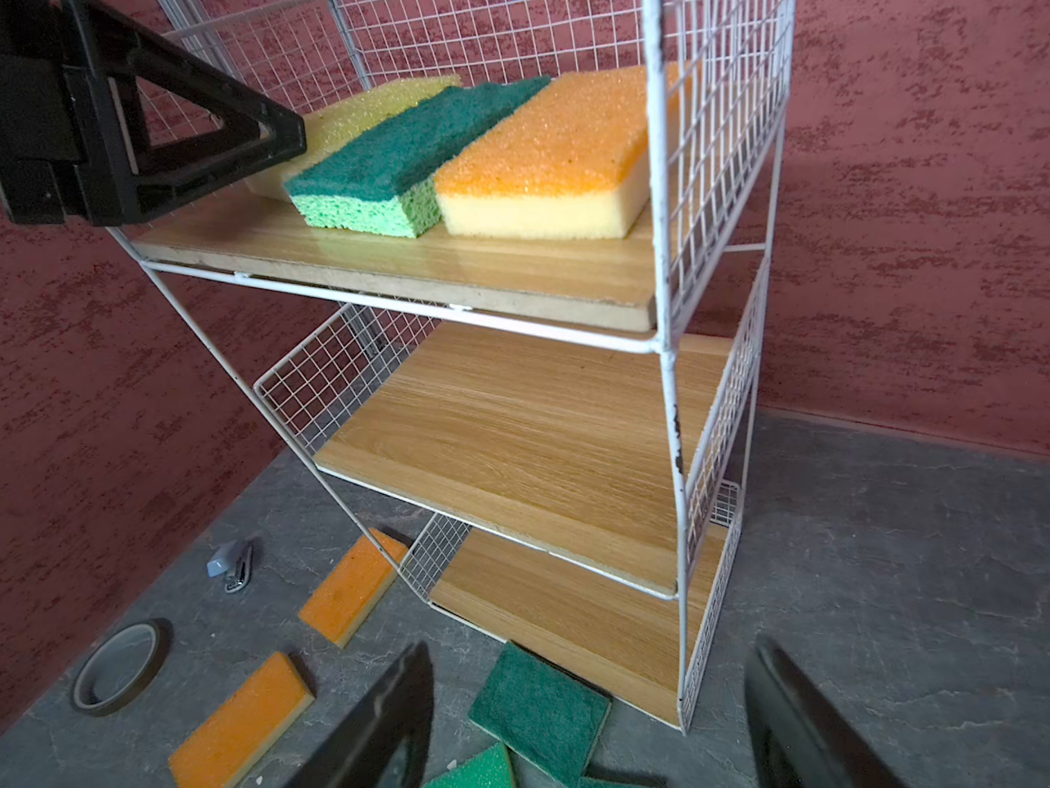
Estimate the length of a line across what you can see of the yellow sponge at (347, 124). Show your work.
Actual size ≈ 11.2 cm
Opposite edges: (250, 190), (416, 78)
Apparent size = √((416 − 250)² + (190 − 78)²) = 200 px
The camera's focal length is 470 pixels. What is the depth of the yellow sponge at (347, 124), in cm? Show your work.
Depth = focal length × actual size ÷ apparent size = 470 × 11.2 ÷ 200 = 26.3 cm
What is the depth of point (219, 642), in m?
0.549
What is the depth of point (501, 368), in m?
0.388
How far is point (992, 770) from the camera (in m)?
0.355
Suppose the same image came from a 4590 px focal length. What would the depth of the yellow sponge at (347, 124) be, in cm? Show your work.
Depth = focal length × actual size ÷ apparent size = 4590 × 11.2 ÷ 200 = 257.0 cm
